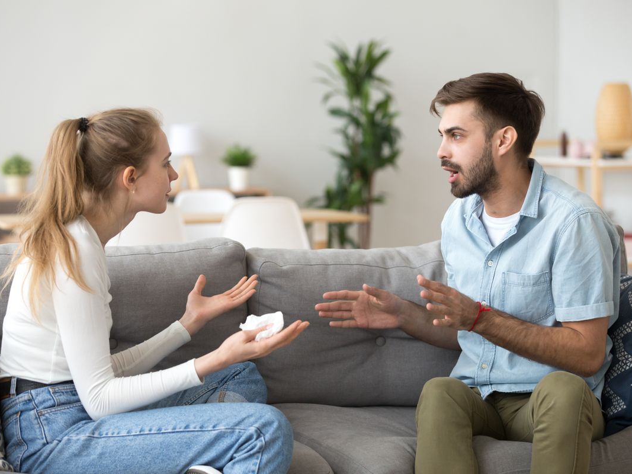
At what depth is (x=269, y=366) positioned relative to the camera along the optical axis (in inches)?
81.3

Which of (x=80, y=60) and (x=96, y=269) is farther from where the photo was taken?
(x=80, y=60)

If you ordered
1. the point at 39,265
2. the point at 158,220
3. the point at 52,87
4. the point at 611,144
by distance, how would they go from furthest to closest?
1. the point at 52,87
2. the point at 611,144
3. the point at 158,220
4. the point at 39,265

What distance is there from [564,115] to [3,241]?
4674 millimetres

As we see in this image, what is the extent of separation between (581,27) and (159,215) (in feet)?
13.3

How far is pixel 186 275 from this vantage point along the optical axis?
2.00 meters

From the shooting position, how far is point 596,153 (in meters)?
4.86

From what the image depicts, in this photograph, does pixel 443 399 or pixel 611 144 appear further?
pixel 611 144

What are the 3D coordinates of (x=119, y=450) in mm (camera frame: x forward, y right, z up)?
(1476, -394, -426)

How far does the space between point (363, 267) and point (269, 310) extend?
0.30m

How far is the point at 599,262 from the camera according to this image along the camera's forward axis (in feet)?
5.72

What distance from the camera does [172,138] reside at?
5813mm

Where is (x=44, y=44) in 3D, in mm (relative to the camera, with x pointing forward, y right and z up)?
(5732, -2110, 1500)

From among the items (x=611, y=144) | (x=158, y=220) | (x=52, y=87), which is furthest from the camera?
(x=52, y=87)

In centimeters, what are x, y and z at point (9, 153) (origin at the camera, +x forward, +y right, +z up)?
(571, -237, 65)

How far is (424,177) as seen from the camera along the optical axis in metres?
6.75

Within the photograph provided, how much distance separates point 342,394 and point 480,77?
950 mm

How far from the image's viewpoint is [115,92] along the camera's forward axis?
593 centimetres

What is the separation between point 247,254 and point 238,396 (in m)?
0.46

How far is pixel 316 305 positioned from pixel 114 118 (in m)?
0.67

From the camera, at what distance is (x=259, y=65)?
621cm

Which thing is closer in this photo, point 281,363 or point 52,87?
point 281,363

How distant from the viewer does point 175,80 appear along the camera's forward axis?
238 inches
